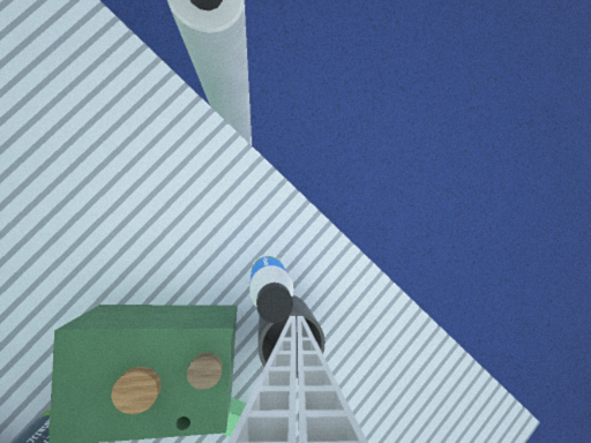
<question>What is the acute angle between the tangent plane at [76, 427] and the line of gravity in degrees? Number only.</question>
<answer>90</answer>
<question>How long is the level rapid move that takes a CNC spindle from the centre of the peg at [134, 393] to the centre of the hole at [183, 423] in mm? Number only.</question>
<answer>59</answer>
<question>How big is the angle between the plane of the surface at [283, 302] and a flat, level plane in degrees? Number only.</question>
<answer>0</answer>
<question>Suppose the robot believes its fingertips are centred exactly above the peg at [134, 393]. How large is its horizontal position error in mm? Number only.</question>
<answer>172</answer>
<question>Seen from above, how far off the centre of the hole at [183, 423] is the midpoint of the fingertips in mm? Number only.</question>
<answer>174</answer>
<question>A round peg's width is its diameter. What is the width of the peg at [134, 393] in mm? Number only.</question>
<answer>40</answer>
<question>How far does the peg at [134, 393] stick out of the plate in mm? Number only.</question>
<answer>9</answer>
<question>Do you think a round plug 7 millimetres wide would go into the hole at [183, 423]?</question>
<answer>yep</answer>
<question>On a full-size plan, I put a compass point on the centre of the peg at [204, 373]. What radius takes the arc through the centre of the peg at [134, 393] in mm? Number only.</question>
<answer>64</answer>
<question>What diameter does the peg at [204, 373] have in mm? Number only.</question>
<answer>33</answer>
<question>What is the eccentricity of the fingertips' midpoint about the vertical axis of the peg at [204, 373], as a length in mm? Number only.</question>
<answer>117</answer>
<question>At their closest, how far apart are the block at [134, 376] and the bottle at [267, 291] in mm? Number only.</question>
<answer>39</answer>
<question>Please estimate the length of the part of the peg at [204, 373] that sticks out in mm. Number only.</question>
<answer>8</answer>
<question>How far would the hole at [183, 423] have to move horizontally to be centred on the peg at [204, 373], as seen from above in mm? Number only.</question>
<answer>59</answer>
